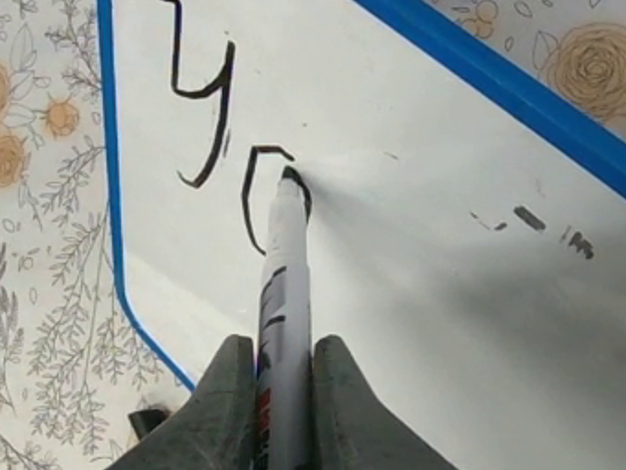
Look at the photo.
Prompt: Camera distance of the spot at (514, 447)? A rough figure will do. Tell me briefly.
Response: Approximately 18 cm.

Prompt: Find out if the spot at (481, 390) is farther than 30 cm from the camera
True or false?
Response: false

Prompt: Compared with the spot at (59, 333), is the spot at (202, 134) closer to the camera? True or false?
Response: true

Prompt: Depth of the spot at (173, 265) from the viewer? A rough figure will do. Tell me briefly.
Response: Depth: 27 cm.

